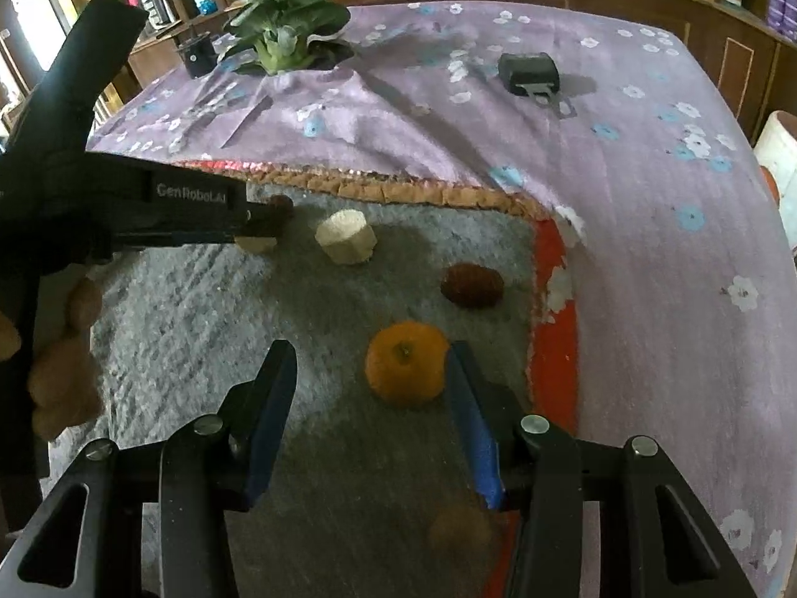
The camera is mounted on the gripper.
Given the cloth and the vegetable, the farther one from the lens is the vegetable.
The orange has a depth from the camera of 133 millimeters.
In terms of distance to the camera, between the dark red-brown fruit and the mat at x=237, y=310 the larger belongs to the mat.
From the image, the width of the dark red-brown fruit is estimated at 20 millimeters.
